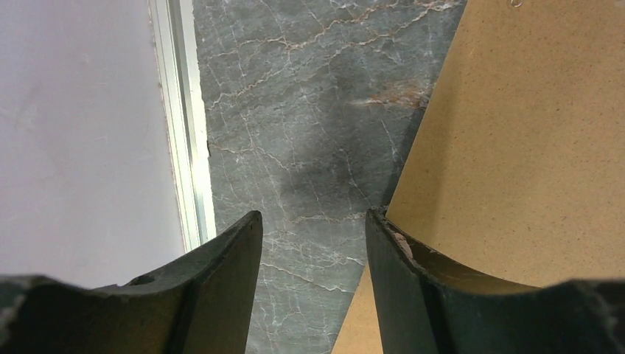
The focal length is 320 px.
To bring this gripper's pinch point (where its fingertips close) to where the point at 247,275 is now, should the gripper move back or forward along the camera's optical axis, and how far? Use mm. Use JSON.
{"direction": "back", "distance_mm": 36}

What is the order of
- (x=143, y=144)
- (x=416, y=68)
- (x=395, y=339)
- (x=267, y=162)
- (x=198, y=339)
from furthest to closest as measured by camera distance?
1. (x=143, y=144)
2. (x=267, y=162)
3. (x=416, y=68)
4. (x=395, y=339)
5. (x=198, y=339)

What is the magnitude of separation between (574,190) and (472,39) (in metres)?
0.064

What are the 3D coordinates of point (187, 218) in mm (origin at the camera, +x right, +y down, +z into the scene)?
(-112, 35, 274)

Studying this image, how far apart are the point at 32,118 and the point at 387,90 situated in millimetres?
188

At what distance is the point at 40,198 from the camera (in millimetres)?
182

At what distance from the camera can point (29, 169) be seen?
175mm

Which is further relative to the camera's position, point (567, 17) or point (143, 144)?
point (143, 144)

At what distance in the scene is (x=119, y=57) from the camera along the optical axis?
0.210m

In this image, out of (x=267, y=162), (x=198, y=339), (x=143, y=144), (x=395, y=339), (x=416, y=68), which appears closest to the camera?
(x=198, y=339)

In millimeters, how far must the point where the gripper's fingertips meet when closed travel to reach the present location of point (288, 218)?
27

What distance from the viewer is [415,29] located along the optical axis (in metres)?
0.118

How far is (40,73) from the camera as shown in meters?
0.170

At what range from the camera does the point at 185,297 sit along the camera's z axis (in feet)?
0.199

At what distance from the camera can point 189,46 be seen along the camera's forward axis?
0.163 meters

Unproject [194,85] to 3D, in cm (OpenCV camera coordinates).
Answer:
(-6.6, -4.9, 16.9)

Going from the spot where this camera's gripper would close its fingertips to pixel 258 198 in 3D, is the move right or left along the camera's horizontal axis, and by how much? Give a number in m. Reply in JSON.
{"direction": "left", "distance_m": 0.031}

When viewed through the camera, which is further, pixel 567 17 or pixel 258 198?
pixel 258 198

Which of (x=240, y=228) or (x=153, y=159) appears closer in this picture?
(x=240, y=228)

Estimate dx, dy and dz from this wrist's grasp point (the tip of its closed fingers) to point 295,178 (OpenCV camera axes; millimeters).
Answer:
(-9, -19, 12)

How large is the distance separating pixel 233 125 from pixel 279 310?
117 mm

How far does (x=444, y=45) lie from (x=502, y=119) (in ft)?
0.111

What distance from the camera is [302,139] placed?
153mm

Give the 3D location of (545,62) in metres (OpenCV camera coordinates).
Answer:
(0.075, -0.038, 0.103)

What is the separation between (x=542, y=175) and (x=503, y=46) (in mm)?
48

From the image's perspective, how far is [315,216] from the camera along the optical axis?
0.539 feet

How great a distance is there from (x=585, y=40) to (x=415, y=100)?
54 mm
